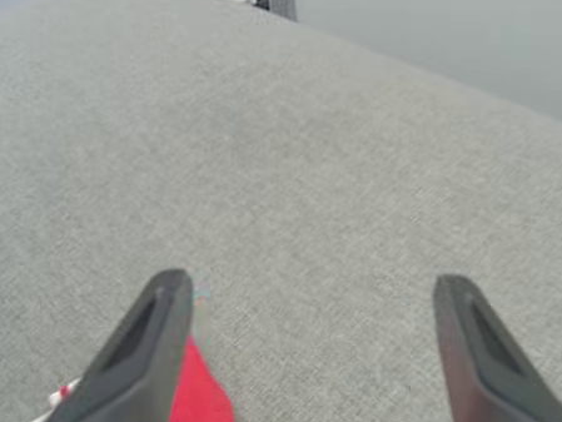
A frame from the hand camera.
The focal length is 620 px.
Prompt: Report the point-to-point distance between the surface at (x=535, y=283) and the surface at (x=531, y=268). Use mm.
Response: 9

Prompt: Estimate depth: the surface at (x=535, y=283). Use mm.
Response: 276

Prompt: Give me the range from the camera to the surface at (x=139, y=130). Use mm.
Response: 396

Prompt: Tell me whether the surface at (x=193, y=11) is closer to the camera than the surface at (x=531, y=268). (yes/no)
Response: no

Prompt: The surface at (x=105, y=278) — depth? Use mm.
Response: 312

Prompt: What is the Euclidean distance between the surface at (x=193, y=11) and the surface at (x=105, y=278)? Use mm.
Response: 296

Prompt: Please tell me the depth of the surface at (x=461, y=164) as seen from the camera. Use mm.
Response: 342

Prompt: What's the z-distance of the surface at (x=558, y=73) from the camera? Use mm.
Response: 583

